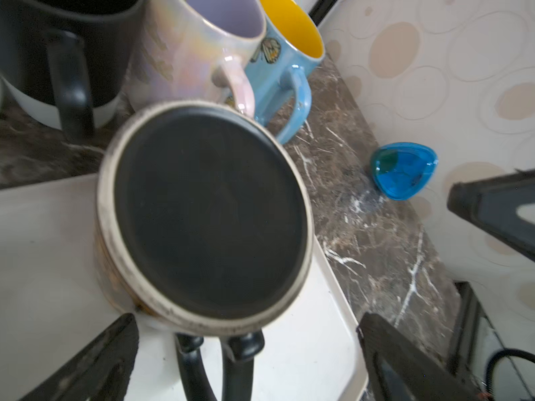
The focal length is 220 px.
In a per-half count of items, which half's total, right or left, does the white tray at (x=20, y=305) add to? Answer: left
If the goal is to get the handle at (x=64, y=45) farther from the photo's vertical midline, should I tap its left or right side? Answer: right
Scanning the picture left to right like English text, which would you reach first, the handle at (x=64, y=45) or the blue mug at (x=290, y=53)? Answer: the handle
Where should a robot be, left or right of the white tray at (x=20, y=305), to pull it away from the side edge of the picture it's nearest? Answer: right
